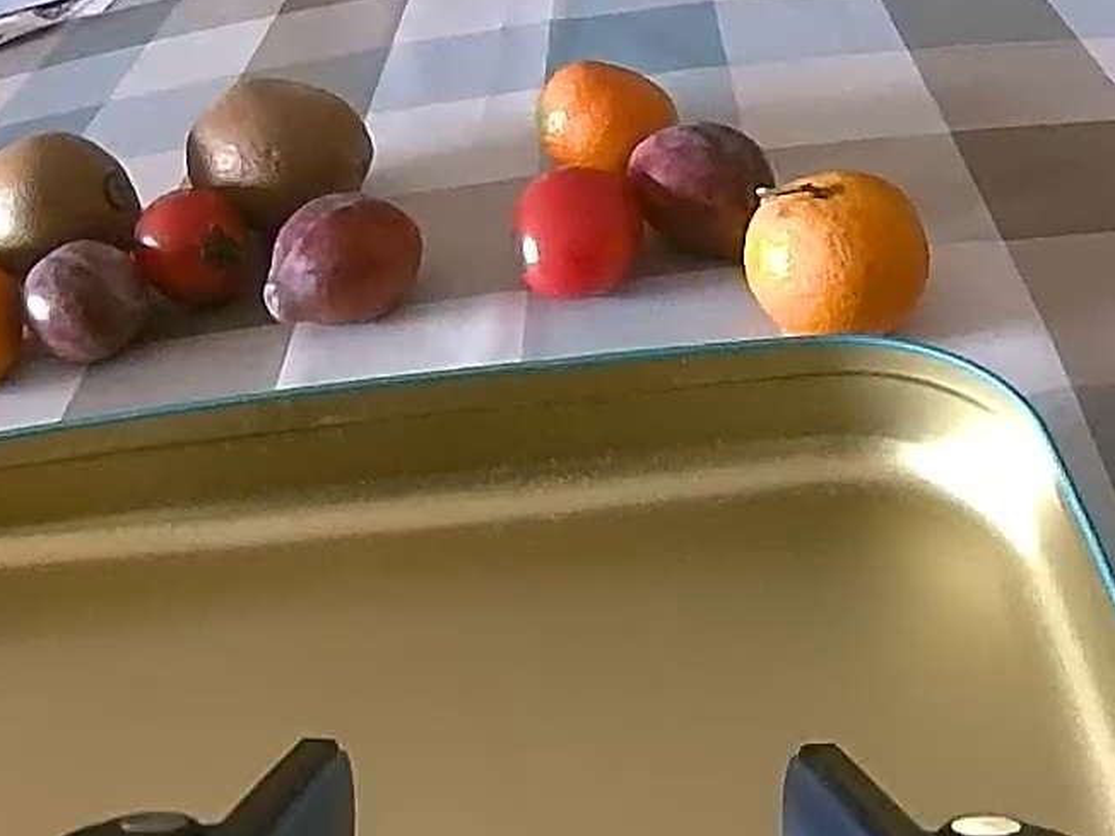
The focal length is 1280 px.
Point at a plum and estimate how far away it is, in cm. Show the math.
Position in the image: (696, 180)
Edge pixels: (669, 243), (721, 126)
Span in the image = √((721 - 669)² + (243 - 126)²) = 128 px
Physical span ≈ 3.3 cm
Depth = focal length × physical span / span in the image = 1280 × 3.3 / 128 = 33.0 cm
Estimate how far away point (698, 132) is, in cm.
31.9
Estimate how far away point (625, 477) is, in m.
0.26
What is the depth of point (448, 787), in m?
0.22
